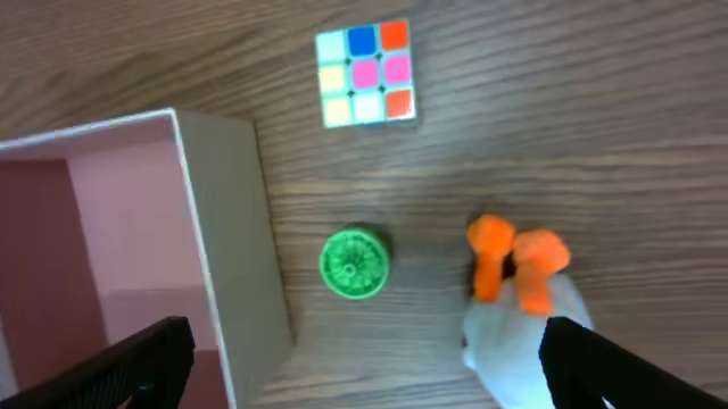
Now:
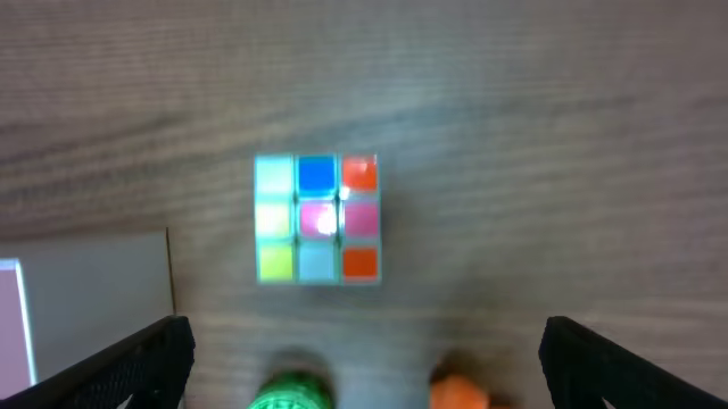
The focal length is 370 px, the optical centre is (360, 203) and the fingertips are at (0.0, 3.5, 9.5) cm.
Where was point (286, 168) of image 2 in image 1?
[339, 38]
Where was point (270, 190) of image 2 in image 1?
[329, 56]
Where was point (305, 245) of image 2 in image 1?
[357, 95]
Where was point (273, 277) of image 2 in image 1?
[336, 122]
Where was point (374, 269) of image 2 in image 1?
[409, 107]
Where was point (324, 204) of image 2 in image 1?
[369, 60]
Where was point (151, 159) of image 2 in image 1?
[239, 67]
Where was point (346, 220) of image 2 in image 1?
[386, 71]
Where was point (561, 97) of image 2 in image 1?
out of view
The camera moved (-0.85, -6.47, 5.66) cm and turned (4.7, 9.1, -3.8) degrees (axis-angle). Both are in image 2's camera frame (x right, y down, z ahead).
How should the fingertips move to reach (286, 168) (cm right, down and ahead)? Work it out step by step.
In image 1: (339, 38)
Lens distortion: small
Corrected for the turn = (339, 38) rotated by (-4.7, -9.1, 3.8) degrees = (291, 68)
Shift in y = 68 - 168 = -100 px
Pixels from centre = 68 - 203 = -135 px
Depth = (focal length * move down - pixels from centre * move ahead) / shift = (370 * (-6.47) - (-135) * 5.66) / (-100) = (-2393.9 - (-764.1)) / (-100) = -1629.8 / (-100) = 16.3 cm
Right of the camera = (x - centre x) * depth / focal length = (286 - 360) * 16.3 / 370 = -3.3 cm
Down from the camera = (y - centre y) * depth / focal length = (168 - 203) * 16.3 / 370 = -1.5 cm
From the fingertips = (right, down, depth) - fingertips = (-3.3, -1.5, 16.3) - (0.0, 3.5, 9.5) = (-3.3, -5.0, 6.8) cm
Would closing now pinch that exact spot? no
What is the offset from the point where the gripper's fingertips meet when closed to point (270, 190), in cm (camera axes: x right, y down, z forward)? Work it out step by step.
In image 1: (329, 56)
Lens distortion: small
Corrected for the turn = (329, 56) rotated by (-4.7, -9.1, 3.8) degrees = (279, 83)
Shift in y = 83 - 190 = -107 px
Pixels from centre = 83 - 203 = -120 px
Depth = (focal length * move down - pixels from centre * move ahead) / shift = (370 * (-6.47) - (-120) * 5.66) / (-107) = (-2393.9 - (-679.2)) / (-107) = -1714.7 / (-107) = 16.0 cm
Right of the camera = (x - centre x) * depth / focal length = (270 - 360) * 16.0 / 370 = -3.9 cm
Down from the camera = (y - centre y) * depth / focal length = (190 - 203) * 16.0 / 370 = -0.6 cm
From the fingertips = (right, down, depth) - fingertips = (-3.9, -0.6, 16.0) - (0.0, 3.5, 9.5) = (-3.9, -4.1, 6.5) cm
Would closing now pinch that exact spot? no
